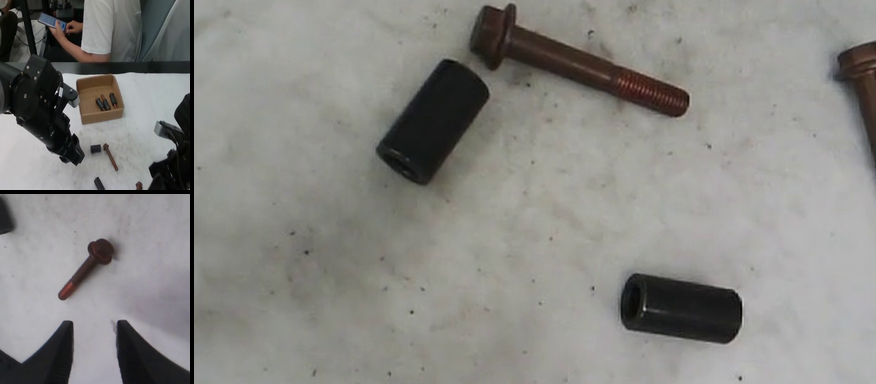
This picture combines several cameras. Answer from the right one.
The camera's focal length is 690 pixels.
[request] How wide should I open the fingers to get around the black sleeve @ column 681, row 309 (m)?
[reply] 0.017 m
